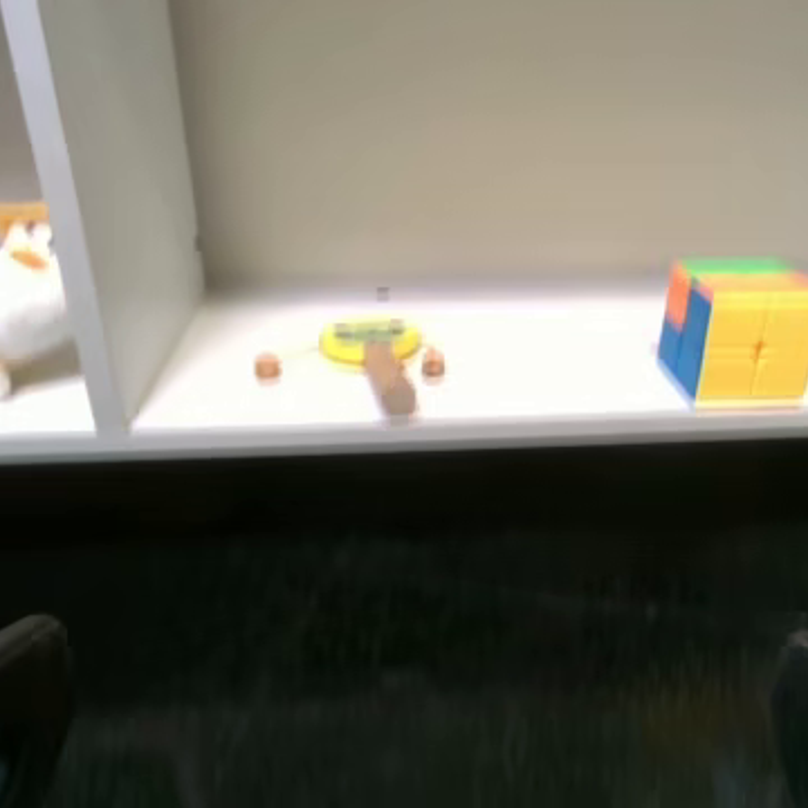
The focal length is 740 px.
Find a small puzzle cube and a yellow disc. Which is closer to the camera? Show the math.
Small puzzle cube: pixel (744, 304), depth ≈ 30.3 cm
Yellow disc: pixel (344, 335), depth ≈ 37.1 cm
Comparison: 30.3 < 37.1
Closer: small puzzle cube
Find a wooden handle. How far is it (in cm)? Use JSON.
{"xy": [393, 389], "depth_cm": 31.5}
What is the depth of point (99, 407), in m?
0.297
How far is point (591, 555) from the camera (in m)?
0.377
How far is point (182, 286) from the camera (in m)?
0.397
